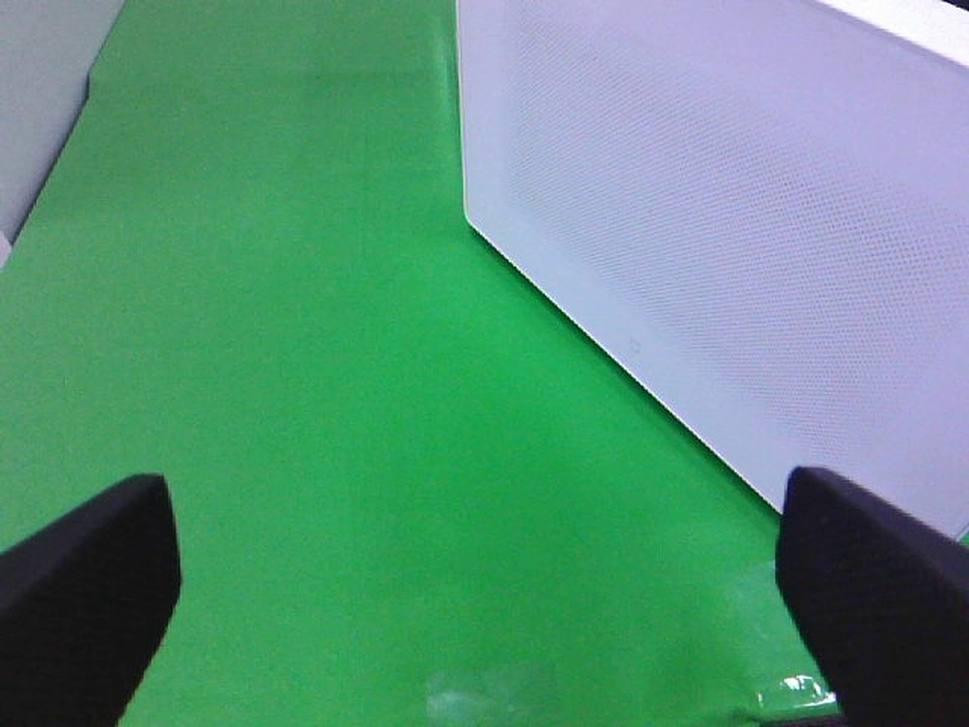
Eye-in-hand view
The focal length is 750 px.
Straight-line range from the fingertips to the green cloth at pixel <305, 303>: 39.9 cm.
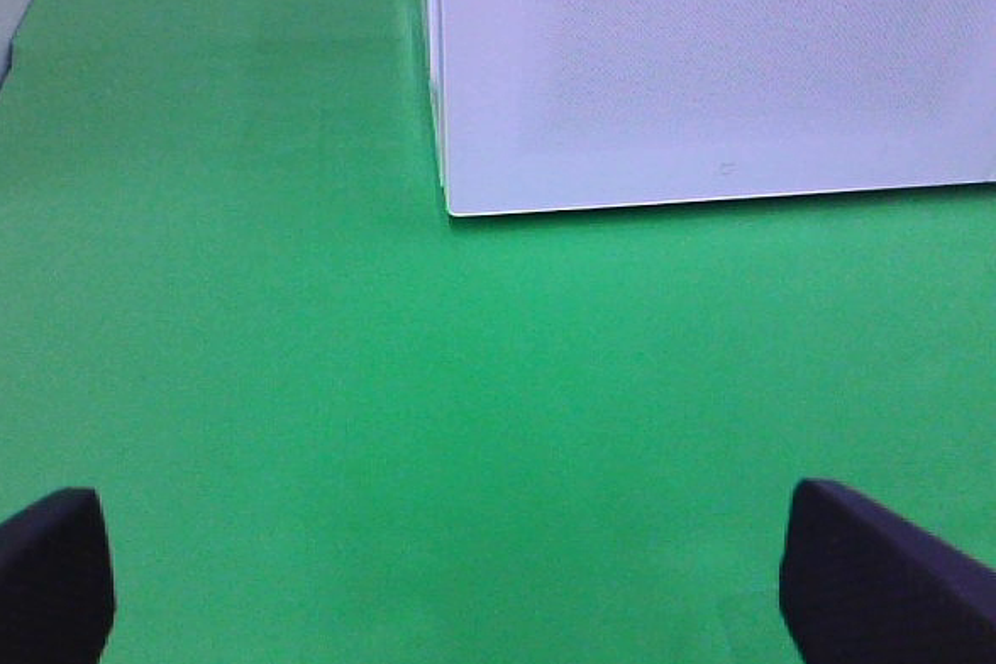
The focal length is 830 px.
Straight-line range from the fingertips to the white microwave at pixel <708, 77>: 40.8 cm.
